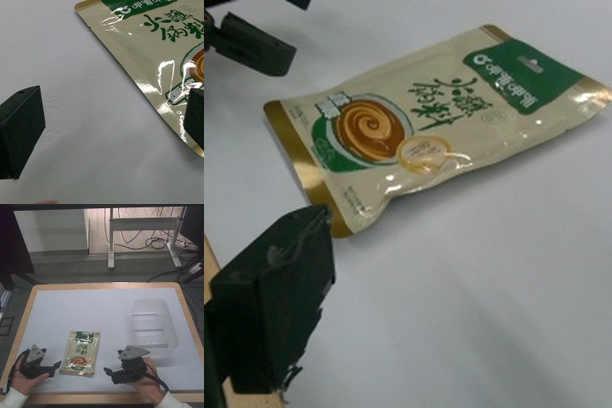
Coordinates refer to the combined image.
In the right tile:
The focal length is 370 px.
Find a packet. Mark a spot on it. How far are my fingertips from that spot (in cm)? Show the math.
Where the fingertips would meet: at (473, 231), depth: about 11.2 cm
Packet: at (425, 119), depth: about 21.8 cm
Forward = object depth - fingertip depth = 21.8 - 11.2 = 10.6 cm
Right of the fingertips: about -2.0 cm
Down from the fingertips: about -5.9 cm
Total distance = sqrt(forward^2 + right^2 + down^2) = sqrt(10.6^2 + (-2.0)^2 + (-5.9)^2) = 12.3 cm
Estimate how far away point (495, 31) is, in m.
0.283
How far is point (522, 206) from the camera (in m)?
0.196
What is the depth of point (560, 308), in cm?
16.4
